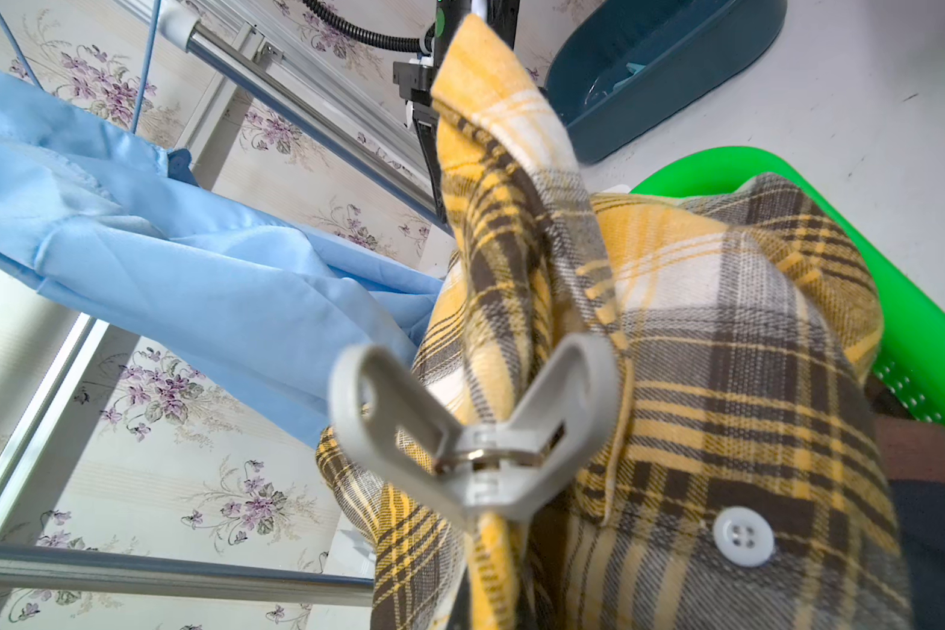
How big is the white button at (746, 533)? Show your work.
True size ≈ 1.3 cm
Edge pixels: (725, 555), (763, 517)
Size in the image = √((763 - 725)² + (555 - 517)²) = 54 px
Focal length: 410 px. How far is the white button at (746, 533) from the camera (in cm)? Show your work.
Distance from the camera = focal length · true size / size in the image = 410 · 1.3 / 54 = 9.9 cm
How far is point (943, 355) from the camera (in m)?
0.14
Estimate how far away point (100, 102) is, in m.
0.56
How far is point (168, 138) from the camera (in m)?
0.60
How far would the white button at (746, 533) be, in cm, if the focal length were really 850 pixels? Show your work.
Distance from the camera = focal length · true size / size in the image = 850 · 1.3 / 54 = 20.5 cm
